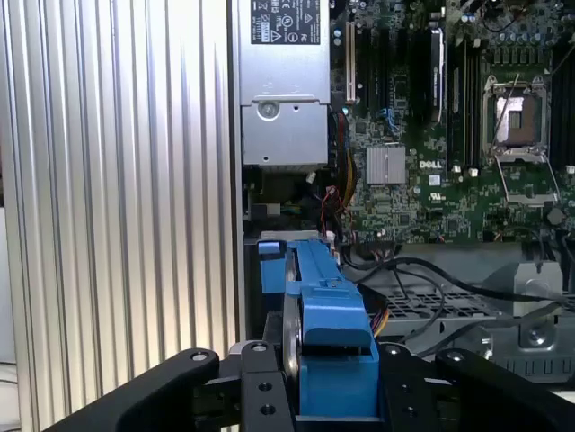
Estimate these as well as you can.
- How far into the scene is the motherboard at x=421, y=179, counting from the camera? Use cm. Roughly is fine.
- Approximately 41 cm
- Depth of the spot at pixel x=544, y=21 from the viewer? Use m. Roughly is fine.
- Approximately 0.40 m
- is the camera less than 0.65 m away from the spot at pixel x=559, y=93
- Yes
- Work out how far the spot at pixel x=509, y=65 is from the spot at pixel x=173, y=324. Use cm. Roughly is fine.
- Approximately 50 cm
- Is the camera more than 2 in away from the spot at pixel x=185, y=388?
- Yes
